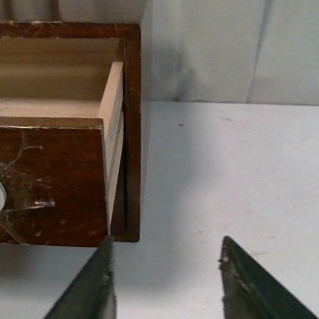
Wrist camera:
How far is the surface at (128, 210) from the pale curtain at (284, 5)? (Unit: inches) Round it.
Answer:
Around 15 inches.
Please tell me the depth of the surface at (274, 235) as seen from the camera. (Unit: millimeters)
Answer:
It's about 405 millimeters away.
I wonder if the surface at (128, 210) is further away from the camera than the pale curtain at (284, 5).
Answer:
No
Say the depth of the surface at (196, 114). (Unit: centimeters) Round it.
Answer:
Maybe 62 centimeters.
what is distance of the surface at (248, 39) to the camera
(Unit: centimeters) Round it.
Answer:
Approximately 59 centimeters.
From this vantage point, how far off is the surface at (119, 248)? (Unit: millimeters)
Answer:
Roughly 373 millimeters.
